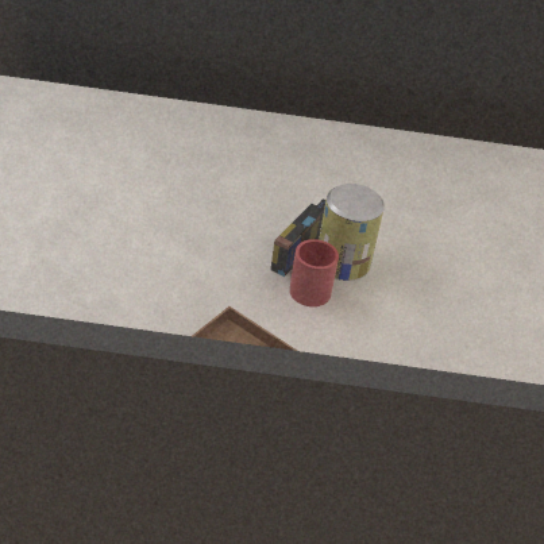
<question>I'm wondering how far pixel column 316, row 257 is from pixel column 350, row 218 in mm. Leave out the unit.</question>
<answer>75</answer>
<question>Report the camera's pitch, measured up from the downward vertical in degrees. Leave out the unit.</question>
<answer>47</answer>
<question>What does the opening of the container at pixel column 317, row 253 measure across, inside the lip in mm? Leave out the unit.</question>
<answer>46</answer>
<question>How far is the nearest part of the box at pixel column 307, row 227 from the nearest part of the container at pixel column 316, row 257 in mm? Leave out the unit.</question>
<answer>13</answer>
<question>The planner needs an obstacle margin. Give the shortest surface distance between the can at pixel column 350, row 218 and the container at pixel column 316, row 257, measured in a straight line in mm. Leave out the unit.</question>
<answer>11</answer>
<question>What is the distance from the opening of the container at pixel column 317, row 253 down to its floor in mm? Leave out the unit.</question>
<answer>63</answer>
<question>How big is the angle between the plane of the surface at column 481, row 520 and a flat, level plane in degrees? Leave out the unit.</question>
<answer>90</answer>
